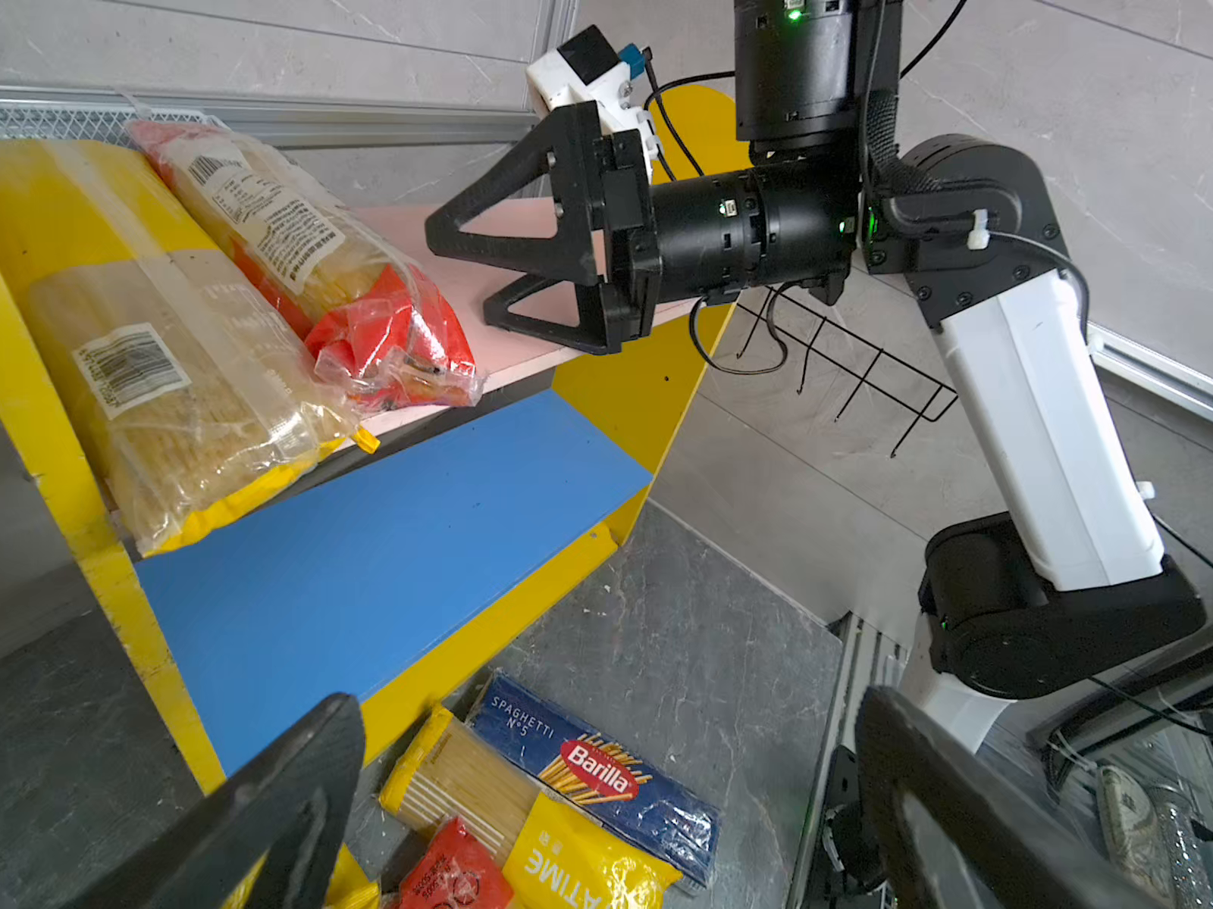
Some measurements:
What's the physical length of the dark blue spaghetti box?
Around 10.5 inches
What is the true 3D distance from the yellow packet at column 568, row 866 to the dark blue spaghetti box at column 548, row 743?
Around 3.7 inches
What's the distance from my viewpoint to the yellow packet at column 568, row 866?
Around 17.6 inches
